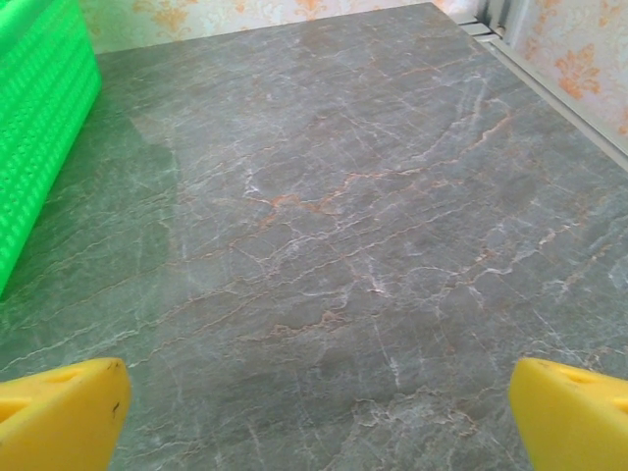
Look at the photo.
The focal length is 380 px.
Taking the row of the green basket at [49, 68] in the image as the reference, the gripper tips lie below it.
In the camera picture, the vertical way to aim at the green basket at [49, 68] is up.
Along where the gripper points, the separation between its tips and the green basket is 18 cm.
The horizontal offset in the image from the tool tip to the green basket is 16 cm left.
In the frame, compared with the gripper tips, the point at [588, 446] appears lower.
